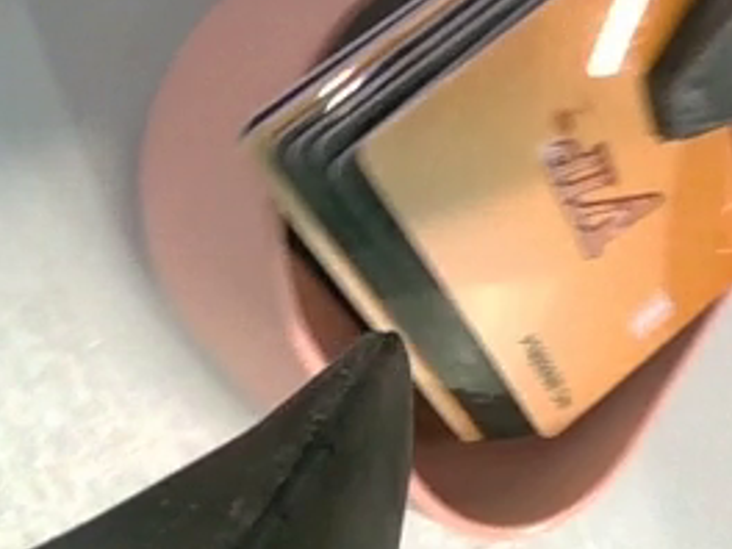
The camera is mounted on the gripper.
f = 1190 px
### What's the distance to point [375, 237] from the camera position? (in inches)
approx. 6.5 inches

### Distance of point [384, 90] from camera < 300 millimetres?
yes

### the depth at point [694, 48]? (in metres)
approx. 0.166 metres

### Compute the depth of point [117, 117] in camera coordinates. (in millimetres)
approx. 193 millimetres

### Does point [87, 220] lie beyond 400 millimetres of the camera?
no

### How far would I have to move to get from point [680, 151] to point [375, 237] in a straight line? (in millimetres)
approx. 53 millimetres

